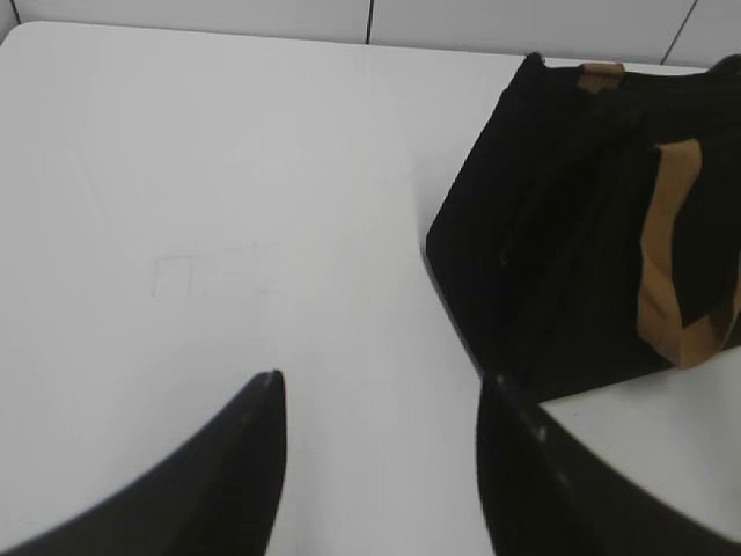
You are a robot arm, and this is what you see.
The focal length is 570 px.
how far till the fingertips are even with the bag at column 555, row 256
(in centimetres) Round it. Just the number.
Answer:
22
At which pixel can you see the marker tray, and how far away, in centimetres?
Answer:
Not in view.
